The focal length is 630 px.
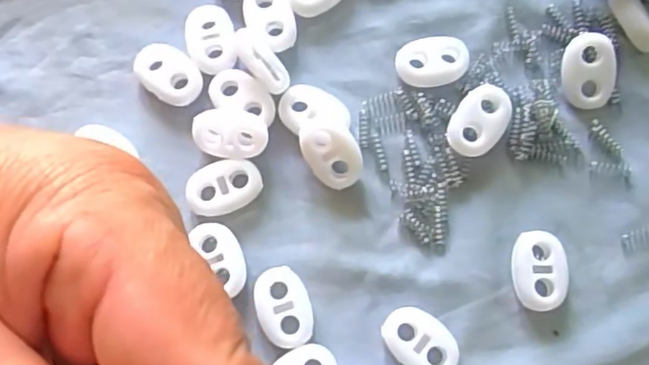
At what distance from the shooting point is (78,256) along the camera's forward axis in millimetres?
96

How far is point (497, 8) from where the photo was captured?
0.652ft

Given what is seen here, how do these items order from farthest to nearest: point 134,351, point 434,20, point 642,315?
point 434,20 > point 642,315 > point 134,351

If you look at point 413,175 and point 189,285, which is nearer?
point 189,285

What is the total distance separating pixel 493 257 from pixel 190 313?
0.11m

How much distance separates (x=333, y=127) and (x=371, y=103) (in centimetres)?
1.9

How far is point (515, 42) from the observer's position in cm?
19.7

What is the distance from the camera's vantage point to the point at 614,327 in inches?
7.01

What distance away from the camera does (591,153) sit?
18.9 centimetres

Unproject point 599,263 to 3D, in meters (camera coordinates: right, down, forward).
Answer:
(0.080, 0.024, 0.183)

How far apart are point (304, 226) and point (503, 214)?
5.9cm

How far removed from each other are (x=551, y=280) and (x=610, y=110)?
5.8 cm

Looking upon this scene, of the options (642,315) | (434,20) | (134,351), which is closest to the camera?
(134,351)

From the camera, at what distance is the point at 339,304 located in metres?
0.18

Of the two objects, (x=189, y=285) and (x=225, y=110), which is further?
(x=225, y=110)

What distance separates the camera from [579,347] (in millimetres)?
176

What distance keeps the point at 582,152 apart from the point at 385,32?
7.1 cm

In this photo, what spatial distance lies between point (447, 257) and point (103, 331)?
111 mm

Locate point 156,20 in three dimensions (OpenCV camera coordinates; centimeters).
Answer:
(-5.4, -5.2, 20.0)

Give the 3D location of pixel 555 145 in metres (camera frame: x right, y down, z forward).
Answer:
(0.069, -0.011, 0.188)

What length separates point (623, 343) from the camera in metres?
0.18

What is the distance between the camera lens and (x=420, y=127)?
190 millimetres

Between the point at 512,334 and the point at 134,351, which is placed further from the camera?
the point at 512,334
